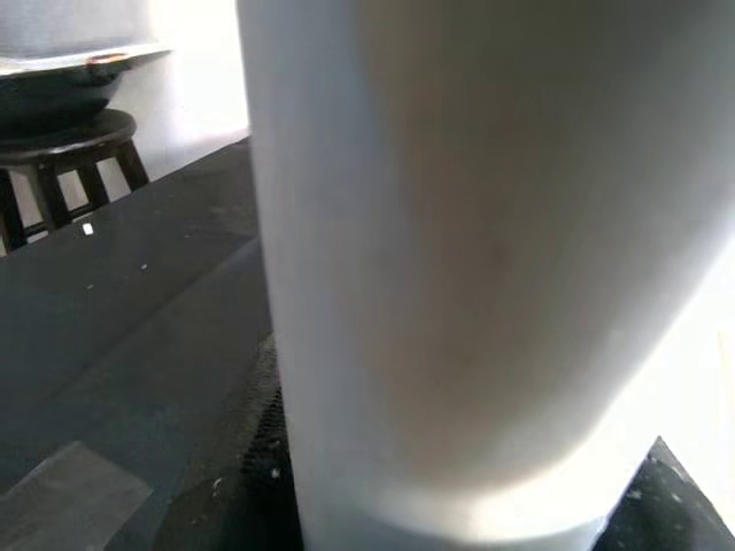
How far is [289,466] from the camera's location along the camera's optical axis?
0.213 feet

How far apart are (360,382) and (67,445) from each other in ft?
0.701

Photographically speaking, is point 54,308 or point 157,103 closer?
point 54,308

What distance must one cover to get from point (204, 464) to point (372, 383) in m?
0.025

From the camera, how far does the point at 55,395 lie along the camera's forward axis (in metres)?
0.238

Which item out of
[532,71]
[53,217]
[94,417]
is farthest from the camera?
[53,217]

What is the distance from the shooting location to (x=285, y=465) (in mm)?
65

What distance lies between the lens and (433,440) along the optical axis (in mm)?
63

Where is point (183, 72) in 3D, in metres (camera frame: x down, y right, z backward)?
(-0.362, -0.338, -0.848)

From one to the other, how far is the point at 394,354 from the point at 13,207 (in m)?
0.915

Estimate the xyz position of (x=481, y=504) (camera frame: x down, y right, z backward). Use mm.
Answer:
(34, 16, -67)

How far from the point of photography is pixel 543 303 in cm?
5.4

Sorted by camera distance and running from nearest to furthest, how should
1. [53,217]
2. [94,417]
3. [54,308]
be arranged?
[94,417]
[54,308]
[53,217]

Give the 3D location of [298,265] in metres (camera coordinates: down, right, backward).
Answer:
(-0.001, -0.009, -0.062)

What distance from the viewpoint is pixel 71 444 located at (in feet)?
0.698

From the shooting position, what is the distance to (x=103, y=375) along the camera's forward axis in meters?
0.246

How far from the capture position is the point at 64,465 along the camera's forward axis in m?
0.204

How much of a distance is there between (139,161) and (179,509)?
0.912 metres

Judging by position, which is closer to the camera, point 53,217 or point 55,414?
point 55,414

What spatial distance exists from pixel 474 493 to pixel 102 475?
0.640ft

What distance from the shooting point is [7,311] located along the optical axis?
307mm

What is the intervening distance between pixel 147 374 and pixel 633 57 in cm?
25.7

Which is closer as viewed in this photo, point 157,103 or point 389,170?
point 389,170
